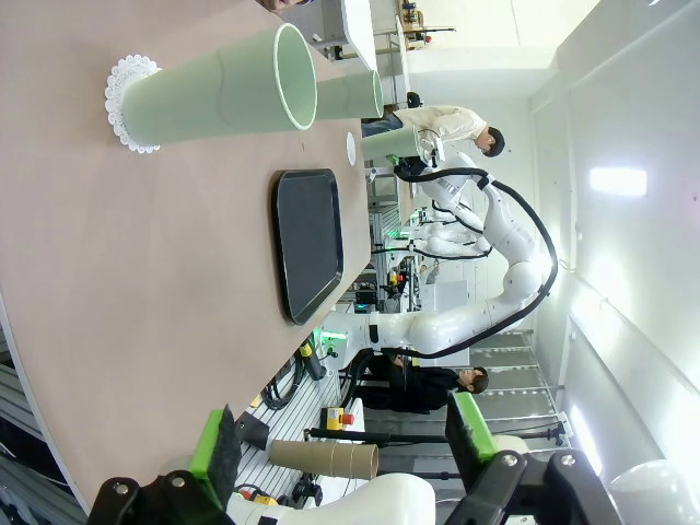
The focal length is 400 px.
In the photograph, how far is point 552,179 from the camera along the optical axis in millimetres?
4016

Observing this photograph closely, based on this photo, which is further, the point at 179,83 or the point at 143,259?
the point at 143,259

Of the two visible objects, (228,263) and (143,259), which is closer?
(143,259)

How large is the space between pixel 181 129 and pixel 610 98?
11.669 ft

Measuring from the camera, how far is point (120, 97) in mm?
280

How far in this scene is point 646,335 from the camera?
2307 mm

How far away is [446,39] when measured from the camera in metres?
3.575

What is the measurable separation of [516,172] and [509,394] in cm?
264.8

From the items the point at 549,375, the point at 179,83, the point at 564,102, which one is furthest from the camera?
the point at 549,375

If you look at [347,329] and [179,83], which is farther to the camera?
[347,329]

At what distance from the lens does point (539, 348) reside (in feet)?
15.273

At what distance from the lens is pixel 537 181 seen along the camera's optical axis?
4.322 meters

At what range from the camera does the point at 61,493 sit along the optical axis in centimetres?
70.8

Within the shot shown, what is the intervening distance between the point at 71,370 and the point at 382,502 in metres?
0.387

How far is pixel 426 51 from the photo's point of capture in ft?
11.823

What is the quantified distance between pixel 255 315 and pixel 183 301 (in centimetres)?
15.9

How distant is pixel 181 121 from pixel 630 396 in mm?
3394

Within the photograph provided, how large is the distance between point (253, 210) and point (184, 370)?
0.240 m

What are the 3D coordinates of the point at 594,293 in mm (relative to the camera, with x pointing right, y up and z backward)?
(2249, -238, -3176)

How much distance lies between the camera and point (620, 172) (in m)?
2.609

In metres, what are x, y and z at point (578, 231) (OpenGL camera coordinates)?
(2.312, 0.373, -3.566)

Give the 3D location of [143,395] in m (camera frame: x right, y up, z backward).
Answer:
(-0.194, -0.119, -0.322)

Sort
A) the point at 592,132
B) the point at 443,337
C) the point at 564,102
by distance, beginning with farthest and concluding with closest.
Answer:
the point at 564,102 → the point at 592,132 → the point at 443,337
